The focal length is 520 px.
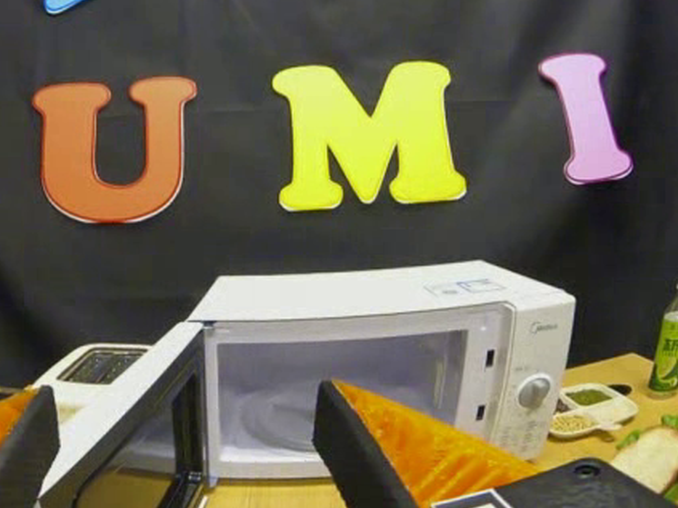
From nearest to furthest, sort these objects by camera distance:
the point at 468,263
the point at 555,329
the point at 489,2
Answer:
the point at 555,329 < the point at 468,263 < the point at 489,2

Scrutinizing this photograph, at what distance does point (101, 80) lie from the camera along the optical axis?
0.805 m

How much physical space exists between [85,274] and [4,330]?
236 mm

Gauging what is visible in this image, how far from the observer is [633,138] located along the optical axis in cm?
91.8

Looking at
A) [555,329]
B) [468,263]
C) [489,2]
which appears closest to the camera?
[555,329]

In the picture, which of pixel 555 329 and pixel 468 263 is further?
pixel 468 263

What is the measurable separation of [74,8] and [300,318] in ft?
2.630

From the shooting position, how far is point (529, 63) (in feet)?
2.941

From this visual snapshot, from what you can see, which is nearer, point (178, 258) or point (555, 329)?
point (555, 329)

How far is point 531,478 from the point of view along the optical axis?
95 millimetres

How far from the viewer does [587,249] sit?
0.932 metres

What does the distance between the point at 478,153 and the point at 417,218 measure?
0.178 m

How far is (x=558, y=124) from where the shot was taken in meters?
0.906

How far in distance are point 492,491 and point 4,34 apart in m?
1.093

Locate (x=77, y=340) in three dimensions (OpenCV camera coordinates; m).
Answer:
(-0.464, 0.198, 0.845)

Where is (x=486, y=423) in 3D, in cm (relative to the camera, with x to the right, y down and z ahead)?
(17.1, 21.2, 52.4)

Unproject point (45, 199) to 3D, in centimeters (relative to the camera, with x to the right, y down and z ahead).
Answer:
(-52.7, -10.1, 81.3)

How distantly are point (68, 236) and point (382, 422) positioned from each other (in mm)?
852

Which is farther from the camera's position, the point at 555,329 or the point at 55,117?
the point at 55,117

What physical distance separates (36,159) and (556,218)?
98.8cm

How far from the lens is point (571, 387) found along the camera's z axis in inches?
29.58

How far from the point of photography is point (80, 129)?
80.7 cm

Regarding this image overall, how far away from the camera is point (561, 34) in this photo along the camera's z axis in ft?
2.940
